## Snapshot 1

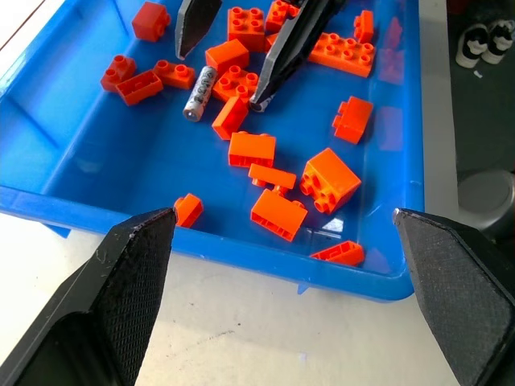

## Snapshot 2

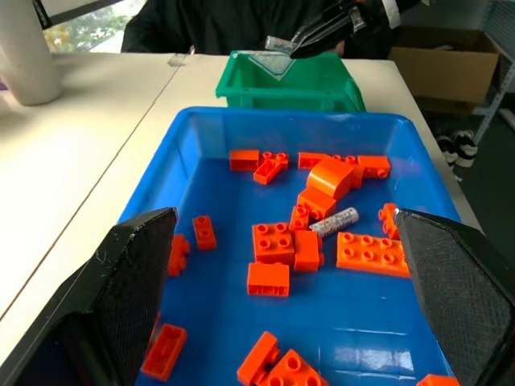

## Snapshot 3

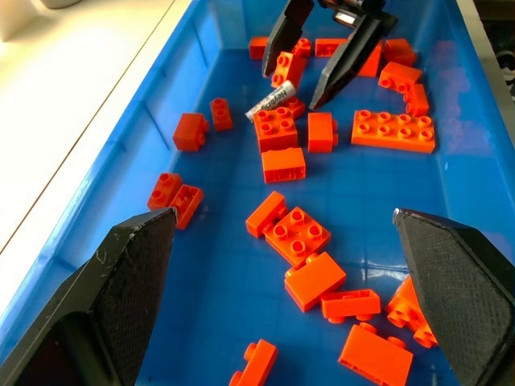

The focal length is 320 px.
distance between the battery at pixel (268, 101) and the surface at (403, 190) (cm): 12.5
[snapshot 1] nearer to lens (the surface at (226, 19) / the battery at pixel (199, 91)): battery at pixel (199, 91)
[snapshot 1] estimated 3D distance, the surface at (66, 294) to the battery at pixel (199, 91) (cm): 19.3
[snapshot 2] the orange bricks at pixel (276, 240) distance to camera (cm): 24.5
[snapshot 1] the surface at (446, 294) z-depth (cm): 7.4
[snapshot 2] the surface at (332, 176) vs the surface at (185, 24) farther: surface at (185, 24)
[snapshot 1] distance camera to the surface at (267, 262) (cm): 14.2
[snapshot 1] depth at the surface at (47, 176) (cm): 20.2
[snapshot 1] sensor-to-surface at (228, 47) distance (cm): 24.9
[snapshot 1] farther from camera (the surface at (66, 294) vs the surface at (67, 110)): surface at (67, 110)
